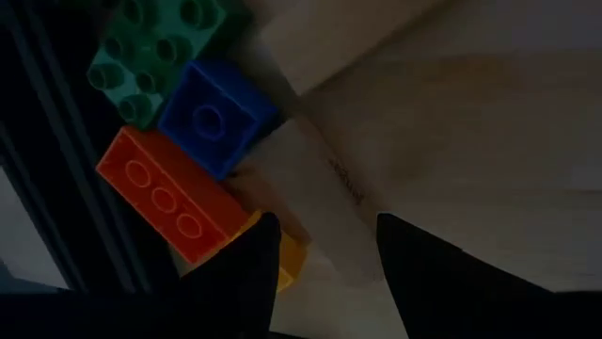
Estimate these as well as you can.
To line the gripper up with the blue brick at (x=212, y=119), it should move 4.4 centimetres left and 3.5 centimetres up.
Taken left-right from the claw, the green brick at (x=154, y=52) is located 6.2 centimetres left.
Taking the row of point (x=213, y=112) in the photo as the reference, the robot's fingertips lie below it.
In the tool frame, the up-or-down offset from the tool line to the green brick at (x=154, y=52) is 5.9 centimetres up.
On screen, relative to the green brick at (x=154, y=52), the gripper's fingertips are lower.
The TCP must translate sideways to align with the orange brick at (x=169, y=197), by 6.9 centimetres left.
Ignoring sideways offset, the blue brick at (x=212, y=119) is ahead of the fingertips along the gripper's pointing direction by 1.8 centimetres.
